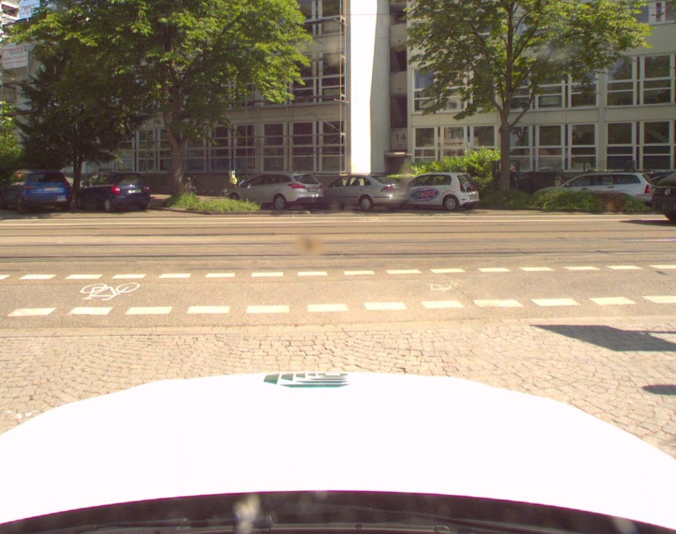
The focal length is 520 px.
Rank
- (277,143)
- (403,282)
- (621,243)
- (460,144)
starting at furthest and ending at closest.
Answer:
(460,144) > (277,143) > (621,243) > (403,282)

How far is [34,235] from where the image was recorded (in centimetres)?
1212

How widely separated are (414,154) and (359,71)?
7.40 meters

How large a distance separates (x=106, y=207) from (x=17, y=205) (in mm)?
3257

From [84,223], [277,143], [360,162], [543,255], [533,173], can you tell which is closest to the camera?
[543,255]

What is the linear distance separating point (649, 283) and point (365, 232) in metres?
6.51

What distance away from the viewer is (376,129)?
103ft

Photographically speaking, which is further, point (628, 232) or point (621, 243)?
point (628, 232)

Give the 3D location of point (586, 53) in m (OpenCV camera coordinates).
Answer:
(8.75, -7.46, 18.00)

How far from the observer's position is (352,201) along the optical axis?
65.9 feet

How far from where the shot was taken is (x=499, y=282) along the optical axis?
7.68 meters

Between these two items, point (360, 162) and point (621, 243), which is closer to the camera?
point (621, 243)

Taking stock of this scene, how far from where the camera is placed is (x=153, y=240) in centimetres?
1137

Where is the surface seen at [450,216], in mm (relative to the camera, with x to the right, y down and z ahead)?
(3750, -1747, 17857)

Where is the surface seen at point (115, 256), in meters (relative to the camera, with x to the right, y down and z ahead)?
(-4.12, -0.19, 9.36)

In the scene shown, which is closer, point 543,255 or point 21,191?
point 543,255

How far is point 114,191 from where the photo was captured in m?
18.1

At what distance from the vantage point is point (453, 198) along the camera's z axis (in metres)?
19.8

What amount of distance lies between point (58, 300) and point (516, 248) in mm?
8139

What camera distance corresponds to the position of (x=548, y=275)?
814 centimetres

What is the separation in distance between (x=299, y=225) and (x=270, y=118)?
15754 mm

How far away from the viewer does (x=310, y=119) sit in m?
27.6

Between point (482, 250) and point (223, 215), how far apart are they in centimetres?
1018
